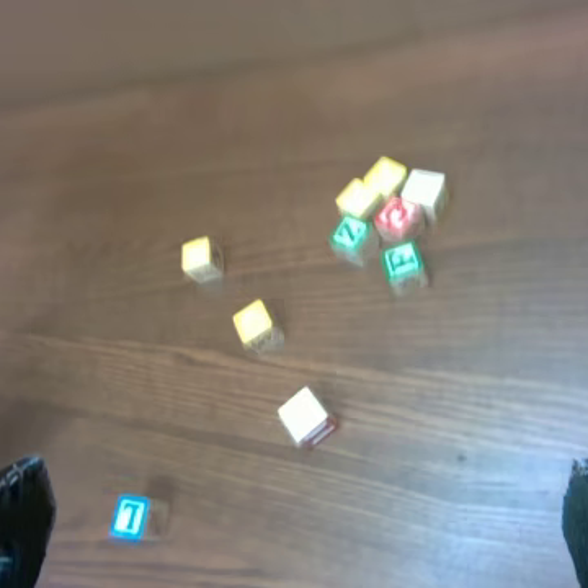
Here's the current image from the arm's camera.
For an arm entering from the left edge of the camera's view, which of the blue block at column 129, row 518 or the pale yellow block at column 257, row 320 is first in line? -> the blue block
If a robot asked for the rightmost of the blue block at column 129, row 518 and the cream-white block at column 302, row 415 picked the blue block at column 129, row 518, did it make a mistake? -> yes
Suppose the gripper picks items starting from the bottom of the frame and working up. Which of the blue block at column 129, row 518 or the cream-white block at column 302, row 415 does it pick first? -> the blue block
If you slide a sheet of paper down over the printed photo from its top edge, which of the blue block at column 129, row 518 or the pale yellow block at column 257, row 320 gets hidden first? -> the pale yellow block
